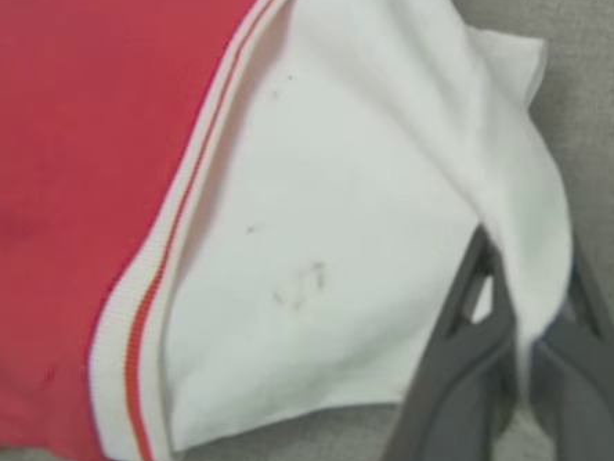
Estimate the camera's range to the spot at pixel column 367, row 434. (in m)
Close to 0.163 meters.

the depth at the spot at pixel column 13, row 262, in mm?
Approximately 231 millimeters.

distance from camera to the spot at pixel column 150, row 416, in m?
0.172 meters from the camera.

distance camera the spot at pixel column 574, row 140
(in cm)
16.5 centimeters.

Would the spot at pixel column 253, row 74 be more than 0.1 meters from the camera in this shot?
yes

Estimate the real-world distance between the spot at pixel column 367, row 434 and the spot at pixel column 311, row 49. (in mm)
I'd say 95 millimeters.

